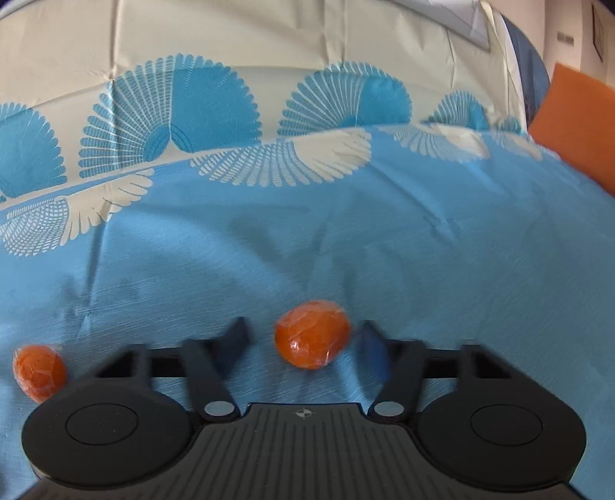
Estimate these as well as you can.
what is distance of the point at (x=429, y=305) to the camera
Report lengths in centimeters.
17.7 cm

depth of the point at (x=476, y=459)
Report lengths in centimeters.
3.7 cm

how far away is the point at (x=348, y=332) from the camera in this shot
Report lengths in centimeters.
14.3 cm

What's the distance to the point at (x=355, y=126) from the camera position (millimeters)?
449 mm

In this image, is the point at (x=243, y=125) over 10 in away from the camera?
yes

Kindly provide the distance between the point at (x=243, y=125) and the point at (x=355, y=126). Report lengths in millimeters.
190 mm

